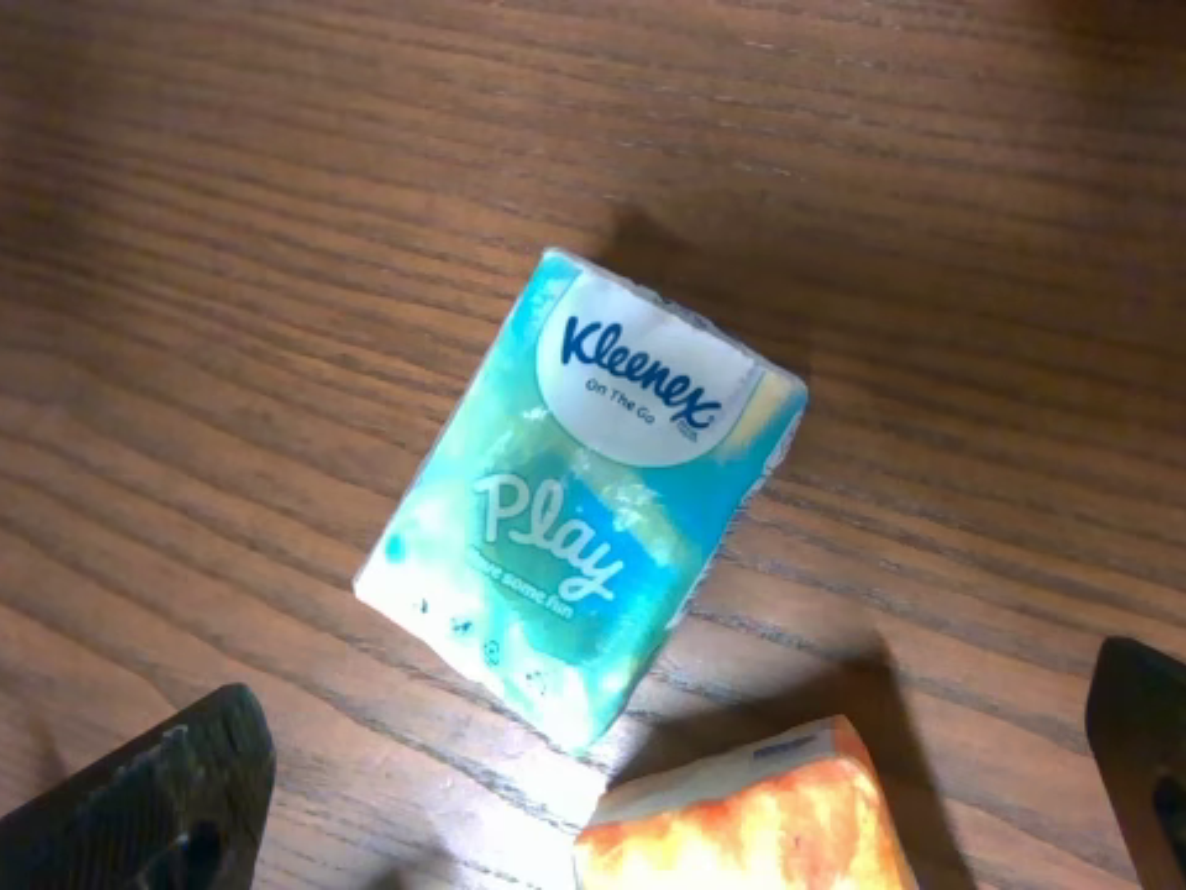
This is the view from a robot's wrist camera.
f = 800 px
The length of the Kleenex Play tissue pack at (591, 522) is what? Roughly is fine. The physical length of the Kleenex Play tissue pack at (591, 522) comes to roughly 73 millimetres.
Would a ruler show the Kleenex Play tissue pack at (591, 522) as wider than 39 millimetres? (yes/no) yes
The wood table at (1157, 248) is how far from the Kleenex Play tissue pack at (591, 522)? Roughly is fine. Straight-line distance, the Kleenex Play tissue pack at (591, 522) to the wood table at (1157, 248): 113 millimetres.
